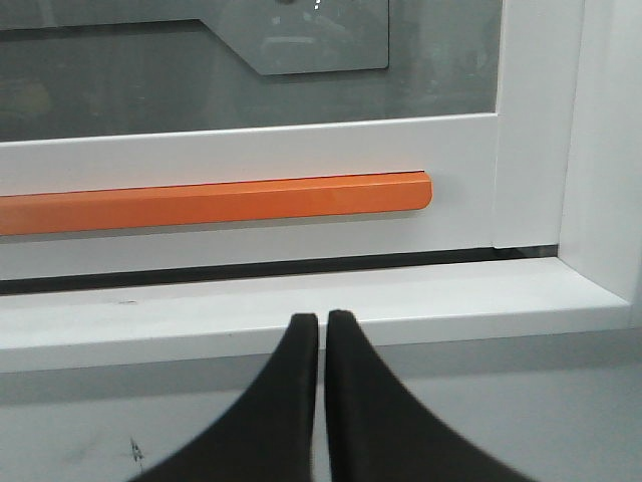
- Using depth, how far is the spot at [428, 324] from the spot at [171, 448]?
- ~0.211 m
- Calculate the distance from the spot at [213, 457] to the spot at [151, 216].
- Somewhere around 0.307 m.
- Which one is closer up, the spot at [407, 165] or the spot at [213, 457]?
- The spot at [213, 457], I think.
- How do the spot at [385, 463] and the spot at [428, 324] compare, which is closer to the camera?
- The spot at [385, 463] is closer.
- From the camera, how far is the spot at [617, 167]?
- It's 0.330 m away.
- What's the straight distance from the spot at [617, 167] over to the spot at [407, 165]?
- ~0.135 m
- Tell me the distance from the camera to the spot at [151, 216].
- I'd estimate 0.347 m.
